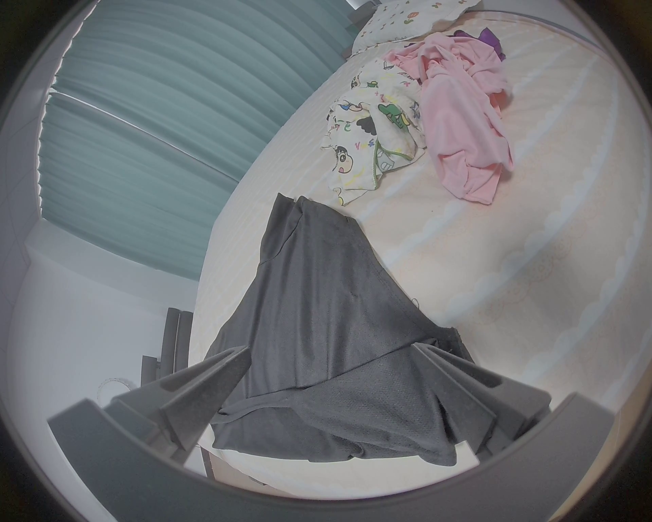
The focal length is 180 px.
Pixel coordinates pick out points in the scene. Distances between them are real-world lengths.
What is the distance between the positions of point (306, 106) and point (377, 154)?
845 millimetres

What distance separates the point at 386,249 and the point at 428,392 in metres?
0.14

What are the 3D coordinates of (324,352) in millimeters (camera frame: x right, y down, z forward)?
(-1, 105, 188)

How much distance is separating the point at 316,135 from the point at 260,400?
620 millimetres

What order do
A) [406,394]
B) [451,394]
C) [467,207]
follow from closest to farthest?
1. [451,394]
2. [406,394]
3. [467,207]

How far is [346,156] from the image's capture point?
0.751 ft

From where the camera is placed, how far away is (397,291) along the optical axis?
0.16m

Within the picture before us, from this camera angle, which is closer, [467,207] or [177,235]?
[467,207]

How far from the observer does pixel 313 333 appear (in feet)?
0.69

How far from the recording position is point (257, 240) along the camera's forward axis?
43.4 cm

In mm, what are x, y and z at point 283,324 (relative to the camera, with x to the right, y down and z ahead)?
(-63, 96, 254)

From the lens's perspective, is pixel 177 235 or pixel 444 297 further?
pixel 177 235

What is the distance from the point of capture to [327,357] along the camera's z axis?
7.19 inches

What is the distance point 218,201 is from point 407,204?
5.985 ft

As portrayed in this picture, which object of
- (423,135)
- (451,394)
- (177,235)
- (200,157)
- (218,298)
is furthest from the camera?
(177,235)

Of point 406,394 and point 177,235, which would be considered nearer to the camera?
point 406,394

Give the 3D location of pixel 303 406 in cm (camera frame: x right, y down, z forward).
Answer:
(-2.6, 17.3, 17.2)

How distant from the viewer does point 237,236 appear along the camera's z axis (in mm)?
595

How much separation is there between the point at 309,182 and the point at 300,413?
0.40m

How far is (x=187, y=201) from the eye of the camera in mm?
1403

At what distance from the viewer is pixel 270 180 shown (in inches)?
22.32

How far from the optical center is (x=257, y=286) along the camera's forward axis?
328 mm

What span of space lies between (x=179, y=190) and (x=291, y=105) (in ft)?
4.13
